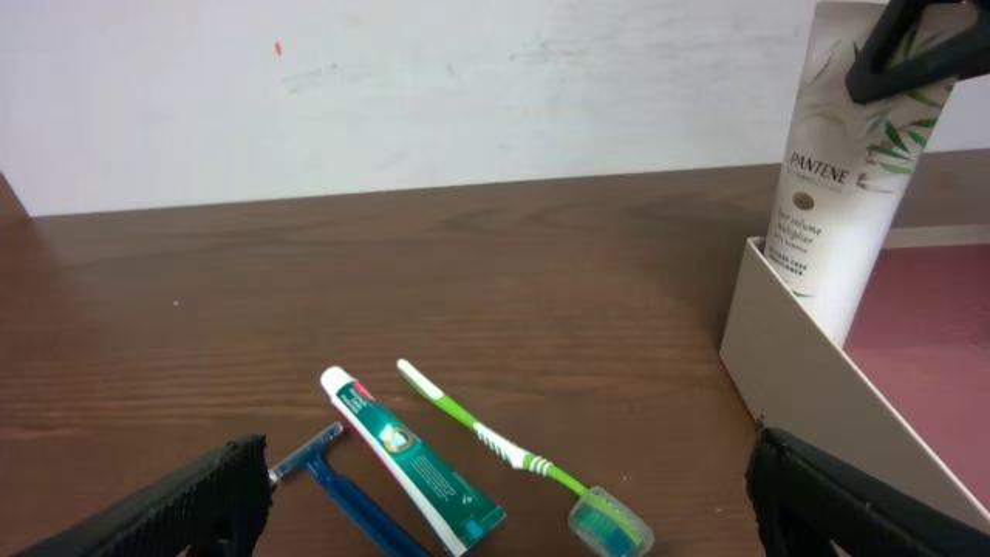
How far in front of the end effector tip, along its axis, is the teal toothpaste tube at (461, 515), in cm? 10.2 cm
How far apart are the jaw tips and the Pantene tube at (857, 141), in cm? 21.4 cm
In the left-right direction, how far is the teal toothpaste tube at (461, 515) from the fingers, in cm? 1.7 cm left
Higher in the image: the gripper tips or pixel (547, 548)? the gripper tips
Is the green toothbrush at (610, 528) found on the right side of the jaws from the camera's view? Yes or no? yes
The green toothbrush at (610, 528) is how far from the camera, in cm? 23.5 cm
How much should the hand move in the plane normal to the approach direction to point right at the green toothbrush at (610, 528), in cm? 5.4 cm right and 13.7 cm down
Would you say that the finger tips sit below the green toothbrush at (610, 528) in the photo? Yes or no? no
